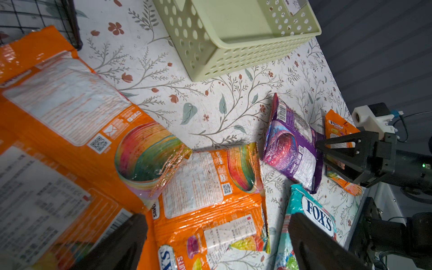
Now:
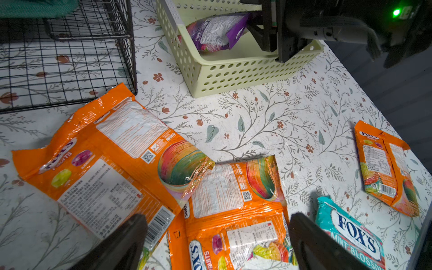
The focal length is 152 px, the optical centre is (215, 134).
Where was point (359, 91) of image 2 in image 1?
[332, 80]
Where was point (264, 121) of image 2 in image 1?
[247, 103]
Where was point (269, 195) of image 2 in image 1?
[250, 187]
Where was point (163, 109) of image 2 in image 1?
[124, 76]
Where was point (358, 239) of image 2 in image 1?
[319, 220]
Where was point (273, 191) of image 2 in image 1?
[253, 182]
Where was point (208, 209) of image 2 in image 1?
[183, 207]
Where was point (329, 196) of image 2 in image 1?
[301, 184]
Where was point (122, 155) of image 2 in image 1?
[56, 141]
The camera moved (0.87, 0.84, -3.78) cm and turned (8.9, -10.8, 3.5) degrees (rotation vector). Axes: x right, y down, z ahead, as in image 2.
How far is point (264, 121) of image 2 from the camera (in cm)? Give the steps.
In image 1: (247, 103)
Lens distortion: small
With the camera's turn undone = (247, 103) rotated by (-8.9, 10.8, -3.5) degrees = (276, 123)
Parallax in x = 276 - 264 = 12 px
Pixels from centre = 276 - 215 = 61 px
Depth = (focal length * move right - pixels from centre * move ahead) / parallax = (152 * 0.87 - 61 * (-3.78)) / 12 = (132.24 - (-230.58)) / 12 = 362.82 / 12 = 30.2 cm
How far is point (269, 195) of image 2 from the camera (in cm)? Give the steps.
In image 1: (250, 187)
Lens distortion: small
With the camera's turn undone = (250, 187) rotated by (-8.9, 10.8, -3.5) degrees = (290, 217)
Parallax in y = 217 - 195 = 22 px
Pixels from centre = 217 - 134 = 83 px
Depth = (focal length * move down - pixels from centre * move ahead) / parallax = (152 * 0.84 - 83 * (-3.78)) / 22 = (127.68 - (-313.74)) / 22 = 441.42 / 22 = 20.1 cm
